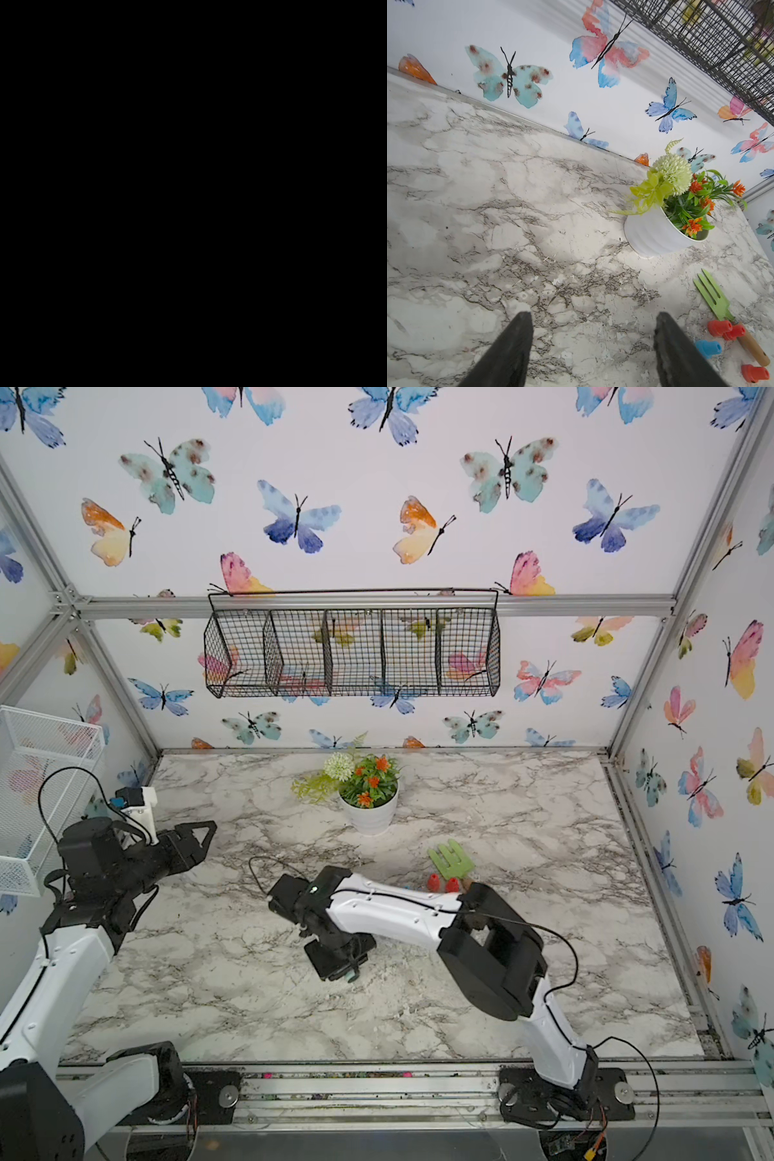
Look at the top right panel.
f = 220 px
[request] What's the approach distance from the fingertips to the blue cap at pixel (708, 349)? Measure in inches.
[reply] 6.1 inches.
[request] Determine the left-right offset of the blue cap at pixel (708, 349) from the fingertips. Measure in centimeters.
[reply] Right: 19.7 centimeters.
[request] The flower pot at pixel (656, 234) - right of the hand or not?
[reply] Yes.
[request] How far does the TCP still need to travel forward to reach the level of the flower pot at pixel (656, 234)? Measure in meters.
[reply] 0.237 meters.
